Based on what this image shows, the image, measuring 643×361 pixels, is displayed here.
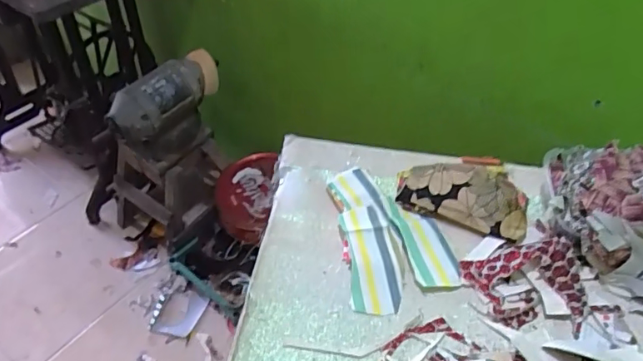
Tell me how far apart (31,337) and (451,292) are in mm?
1169

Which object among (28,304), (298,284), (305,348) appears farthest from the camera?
(28,304)

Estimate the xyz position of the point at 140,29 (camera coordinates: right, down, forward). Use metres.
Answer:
(-0.470, -0.392, 1.362)

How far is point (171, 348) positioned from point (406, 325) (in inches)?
36.96

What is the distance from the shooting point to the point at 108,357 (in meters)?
1.278

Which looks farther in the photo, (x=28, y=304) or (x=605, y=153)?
(x=28, y=304)

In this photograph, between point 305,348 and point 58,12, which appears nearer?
point 305,348

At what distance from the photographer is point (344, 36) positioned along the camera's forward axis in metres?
1.250

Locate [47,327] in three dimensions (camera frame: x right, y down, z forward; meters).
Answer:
(-0.694, 0.372, 1.325)

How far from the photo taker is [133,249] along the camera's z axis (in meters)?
1.499

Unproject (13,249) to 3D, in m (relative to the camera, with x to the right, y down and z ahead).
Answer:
(-0.885, 0.198, 1.508)

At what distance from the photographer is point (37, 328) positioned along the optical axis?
132.3 centimetres

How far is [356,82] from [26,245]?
1.054 meters

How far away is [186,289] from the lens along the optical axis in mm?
1392

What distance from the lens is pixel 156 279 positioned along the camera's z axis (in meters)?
1.425

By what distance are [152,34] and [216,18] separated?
22.0 cm

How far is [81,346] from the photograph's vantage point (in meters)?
1.299

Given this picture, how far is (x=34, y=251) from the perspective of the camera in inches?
59.27

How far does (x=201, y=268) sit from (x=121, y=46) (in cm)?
63.3

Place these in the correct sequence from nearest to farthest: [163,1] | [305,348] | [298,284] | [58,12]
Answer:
[305,348]
[298,284]
[58,12]
[163,1]

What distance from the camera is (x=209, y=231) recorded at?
1486 mm

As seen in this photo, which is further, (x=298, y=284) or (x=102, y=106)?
(x=102, y=106)

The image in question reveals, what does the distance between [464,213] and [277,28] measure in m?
0.795
